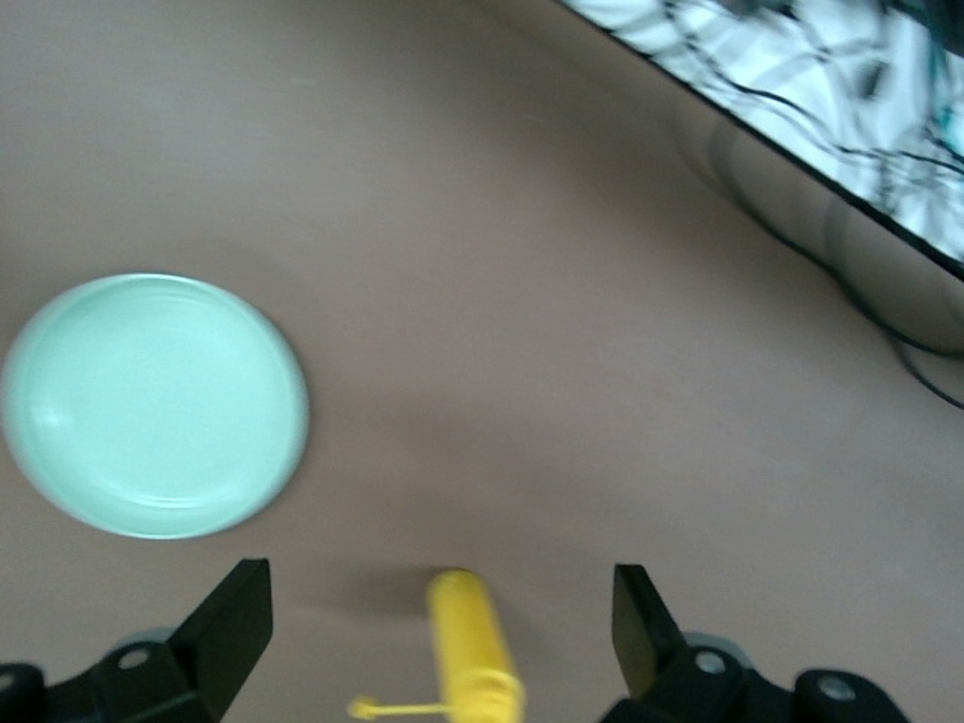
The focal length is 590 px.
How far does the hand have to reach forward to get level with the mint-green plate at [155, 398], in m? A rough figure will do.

About 0.28 metres.

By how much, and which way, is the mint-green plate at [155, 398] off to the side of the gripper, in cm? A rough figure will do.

Roughly 24 centimetres to the left for the mint-green plate at [155, 398].

